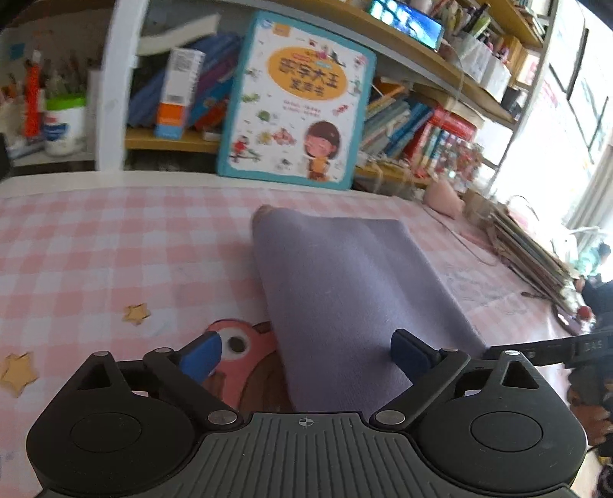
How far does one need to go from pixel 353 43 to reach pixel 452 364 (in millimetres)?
527

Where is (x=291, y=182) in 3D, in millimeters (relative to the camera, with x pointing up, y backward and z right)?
(135, -460, -26)

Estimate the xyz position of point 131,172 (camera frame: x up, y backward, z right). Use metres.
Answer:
(0.132, -0.343, -0.256)

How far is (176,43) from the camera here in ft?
0.944

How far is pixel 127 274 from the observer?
0.209 m

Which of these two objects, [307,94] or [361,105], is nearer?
[307,94]

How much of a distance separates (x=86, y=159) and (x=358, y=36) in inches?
22.26

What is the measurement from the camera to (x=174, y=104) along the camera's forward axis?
1.116ft

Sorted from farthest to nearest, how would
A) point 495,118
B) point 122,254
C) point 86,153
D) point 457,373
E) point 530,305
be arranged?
point 495,118 → point 530,305 → point 86,153 → point 122,254 → point 457,373

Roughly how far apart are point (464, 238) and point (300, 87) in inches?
17.15

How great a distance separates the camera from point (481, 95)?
1.662 ft

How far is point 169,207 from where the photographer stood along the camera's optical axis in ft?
0.999

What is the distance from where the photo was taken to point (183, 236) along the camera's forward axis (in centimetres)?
27.2

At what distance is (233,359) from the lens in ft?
0.606

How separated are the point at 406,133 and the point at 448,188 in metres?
0.164

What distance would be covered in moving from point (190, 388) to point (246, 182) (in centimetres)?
38.3

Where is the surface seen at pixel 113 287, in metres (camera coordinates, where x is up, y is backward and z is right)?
(-0.019, -0.192, -0.157)

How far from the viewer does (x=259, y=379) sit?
0.587ft

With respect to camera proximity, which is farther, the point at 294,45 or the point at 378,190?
the point at 378,190

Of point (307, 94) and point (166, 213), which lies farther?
point (307, 94)

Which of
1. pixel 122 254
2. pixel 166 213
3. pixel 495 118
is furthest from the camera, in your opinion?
pixel 495 118

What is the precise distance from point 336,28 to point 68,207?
547mm

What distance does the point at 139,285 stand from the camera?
204mm
